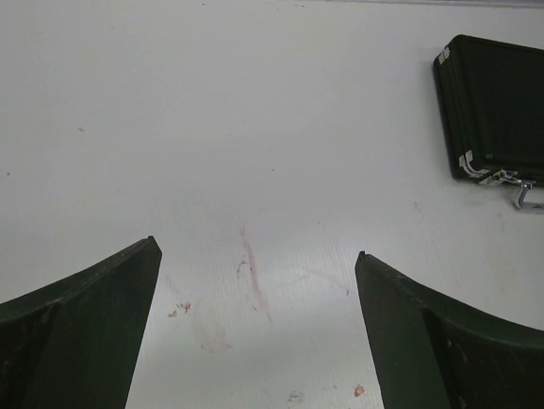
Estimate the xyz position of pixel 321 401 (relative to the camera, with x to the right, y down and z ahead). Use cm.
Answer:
(5.3, 20.9, 38.4)

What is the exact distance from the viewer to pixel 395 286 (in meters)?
0.107

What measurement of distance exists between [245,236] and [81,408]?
1.111 ft

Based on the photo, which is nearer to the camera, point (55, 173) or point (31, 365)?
point (31, 365)

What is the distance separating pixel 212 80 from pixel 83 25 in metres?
0.175

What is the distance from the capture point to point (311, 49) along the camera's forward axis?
541mm

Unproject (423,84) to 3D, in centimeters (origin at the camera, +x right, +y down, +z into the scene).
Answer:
(23.2, -18.3, 57.0)

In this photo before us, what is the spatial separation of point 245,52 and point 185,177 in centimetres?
20.4

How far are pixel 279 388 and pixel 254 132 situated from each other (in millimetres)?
300

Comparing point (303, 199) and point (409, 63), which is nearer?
point (303, 199)

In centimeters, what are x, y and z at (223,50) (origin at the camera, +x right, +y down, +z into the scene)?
(-6.5, -20.8, 50.5)

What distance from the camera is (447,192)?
0.513 meters

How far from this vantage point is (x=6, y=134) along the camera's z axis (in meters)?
0.400

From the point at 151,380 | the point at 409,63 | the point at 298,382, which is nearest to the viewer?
the point at 151,380

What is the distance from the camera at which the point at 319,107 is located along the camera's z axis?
0.510m

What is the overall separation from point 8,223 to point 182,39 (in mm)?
309

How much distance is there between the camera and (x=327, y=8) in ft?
1.891

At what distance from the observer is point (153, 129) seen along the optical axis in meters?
0.442

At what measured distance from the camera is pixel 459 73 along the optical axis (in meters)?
0.522

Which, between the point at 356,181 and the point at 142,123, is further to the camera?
the point at 356,181

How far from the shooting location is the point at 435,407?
8.2cm

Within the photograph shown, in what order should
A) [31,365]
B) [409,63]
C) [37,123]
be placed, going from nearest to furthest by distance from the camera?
[31,365] → [37,123] → [409,63]

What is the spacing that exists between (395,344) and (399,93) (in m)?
0.515
